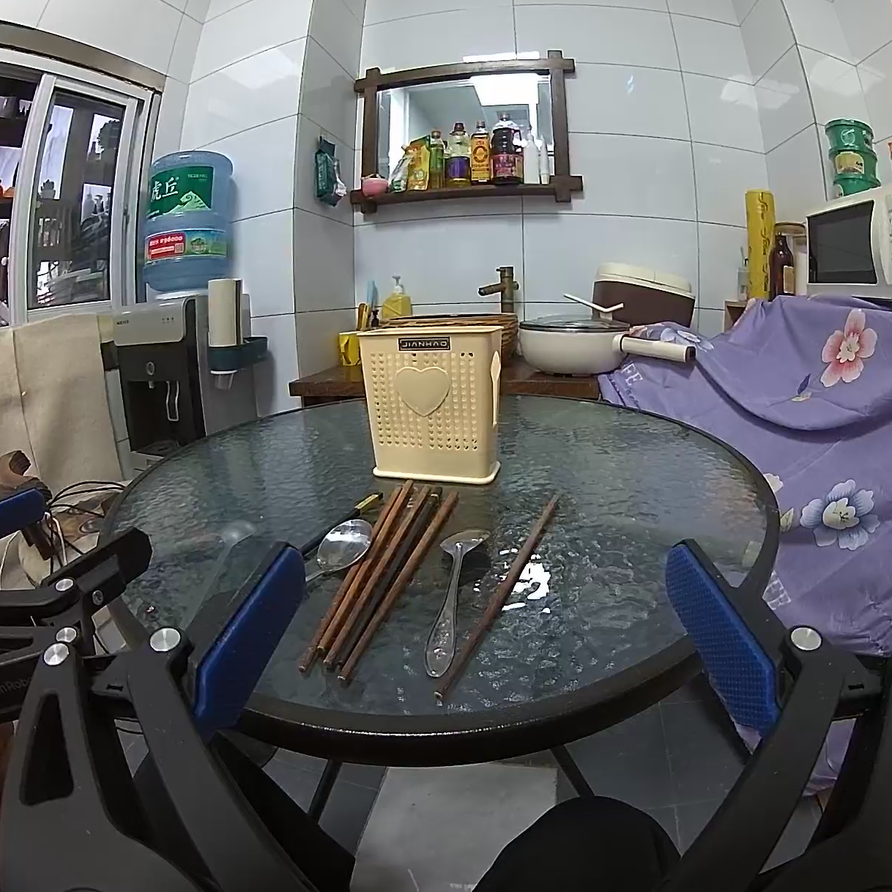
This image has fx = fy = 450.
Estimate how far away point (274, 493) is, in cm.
43.4
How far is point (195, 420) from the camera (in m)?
0.968
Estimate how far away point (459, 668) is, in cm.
21.1
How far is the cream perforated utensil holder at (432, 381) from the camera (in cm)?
46.7
